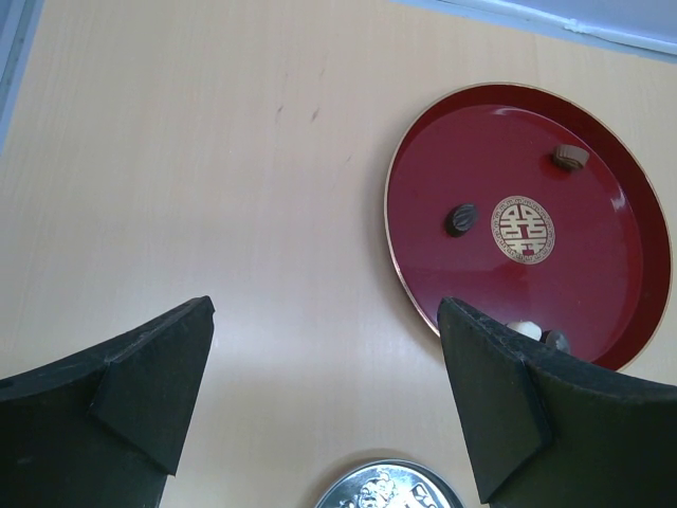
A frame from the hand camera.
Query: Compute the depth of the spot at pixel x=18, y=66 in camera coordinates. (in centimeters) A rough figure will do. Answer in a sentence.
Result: Measured from the camera, the spot at pixel x=18, y=66 is 35 cm away.
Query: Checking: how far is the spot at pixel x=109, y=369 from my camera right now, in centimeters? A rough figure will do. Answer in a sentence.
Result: The z-distance from the camera to the spot at pixel x=109, y=369 is 8 cm.
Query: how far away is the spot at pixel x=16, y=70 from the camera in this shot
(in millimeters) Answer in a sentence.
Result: The spot at pixel x=16, y=70 has a depth from the camera of 347 mm.
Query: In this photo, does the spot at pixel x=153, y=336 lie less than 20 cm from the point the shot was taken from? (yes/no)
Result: yes
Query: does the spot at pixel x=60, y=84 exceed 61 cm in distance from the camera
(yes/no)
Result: no
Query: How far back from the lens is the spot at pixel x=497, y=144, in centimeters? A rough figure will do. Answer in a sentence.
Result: The estimated depth of the spot at pixel x=497, y=144 from the camera is 43 cm.
